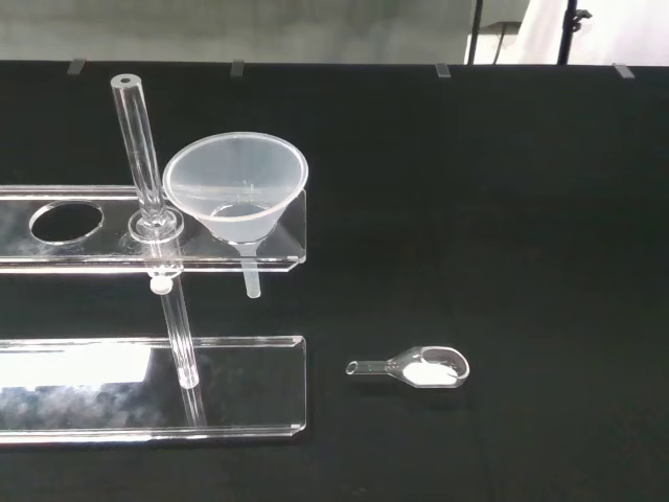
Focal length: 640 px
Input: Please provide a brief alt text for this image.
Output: Transparent laboratory equipment is arranged on a black surface.
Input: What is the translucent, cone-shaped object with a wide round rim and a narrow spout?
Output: A funnel
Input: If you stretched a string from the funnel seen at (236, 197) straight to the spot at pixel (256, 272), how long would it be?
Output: The distance of the funnel seen at (236, 197) from the spot at pixel (256, 272) is about 0.054 meters.
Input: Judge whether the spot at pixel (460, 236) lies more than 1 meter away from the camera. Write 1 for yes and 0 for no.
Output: 0
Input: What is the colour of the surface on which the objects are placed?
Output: Black
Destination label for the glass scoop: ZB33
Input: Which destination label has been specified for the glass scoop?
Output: ZB33
